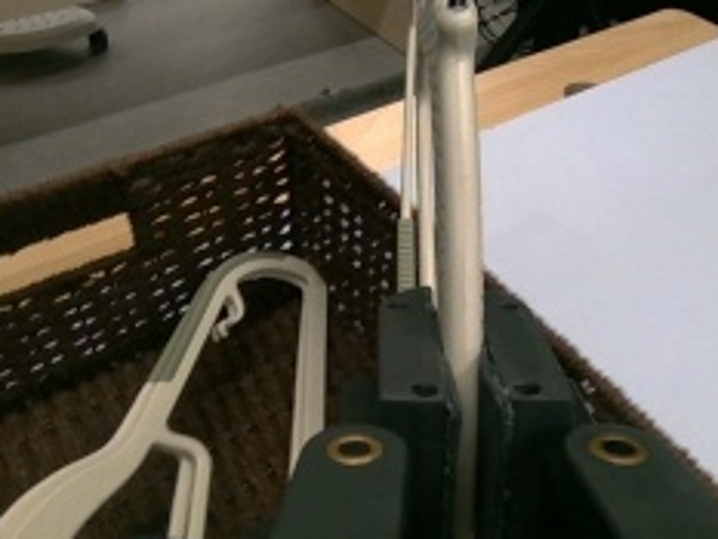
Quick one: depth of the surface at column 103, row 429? 33.1 cm.
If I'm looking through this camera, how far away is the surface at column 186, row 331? 31.4 cm.
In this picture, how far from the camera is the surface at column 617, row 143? 54.3 cm.
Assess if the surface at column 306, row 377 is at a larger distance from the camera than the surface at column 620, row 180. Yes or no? No.
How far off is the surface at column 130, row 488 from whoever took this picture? 31.1 cm.
